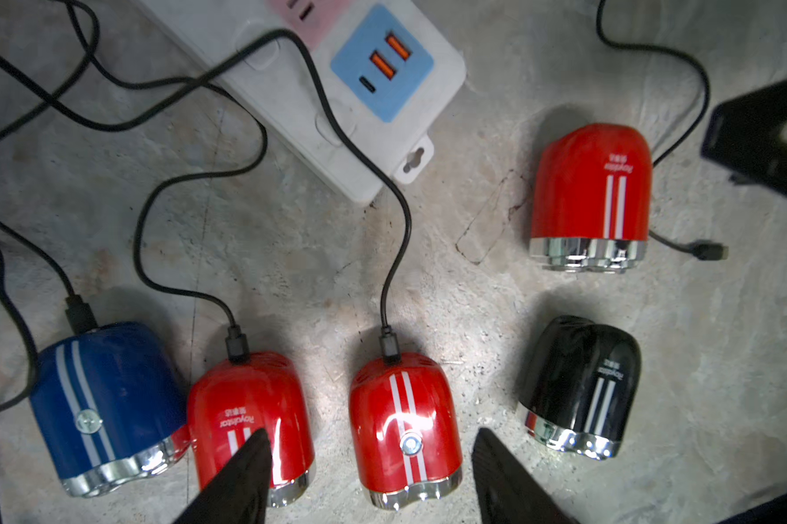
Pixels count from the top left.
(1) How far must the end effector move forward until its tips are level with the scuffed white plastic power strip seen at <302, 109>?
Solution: It's 3.2 in.
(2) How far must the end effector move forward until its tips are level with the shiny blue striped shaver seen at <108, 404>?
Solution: It's 1.1 in.
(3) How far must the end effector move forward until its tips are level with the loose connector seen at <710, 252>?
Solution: It's 4.2 in.
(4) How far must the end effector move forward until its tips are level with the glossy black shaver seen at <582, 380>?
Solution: It's 2.0 in.
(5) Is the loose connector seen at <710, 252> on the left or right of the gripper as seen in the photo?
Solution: Right, as far as I can tell.
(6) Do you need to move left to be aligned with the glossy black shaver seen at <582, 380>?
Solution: Nope
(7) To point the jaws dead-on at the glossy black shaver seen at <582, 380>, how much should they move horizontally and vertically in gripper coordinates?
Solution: It's 4.3 in to the right and 1.2 in down in the gripper's frame.
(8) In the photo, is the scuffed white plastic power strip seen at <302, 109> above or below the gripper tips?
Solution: In the photo, the scuffed white plastic power strip seen at <302, 109> is above the gripper tips.
